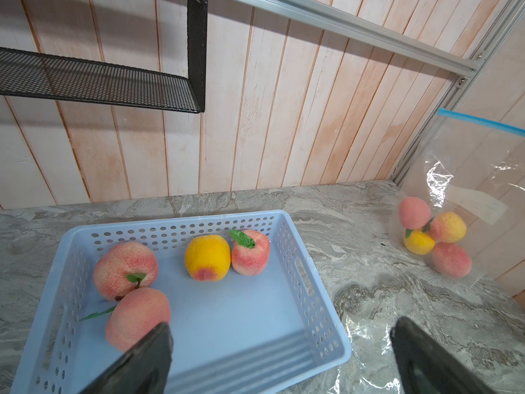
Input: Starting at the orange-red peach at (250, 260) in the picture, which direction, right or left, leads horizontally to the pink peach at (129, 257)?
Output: Left.
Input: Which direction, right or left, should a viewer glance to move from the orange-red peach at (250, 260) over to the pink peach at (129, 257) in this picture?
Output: Left.
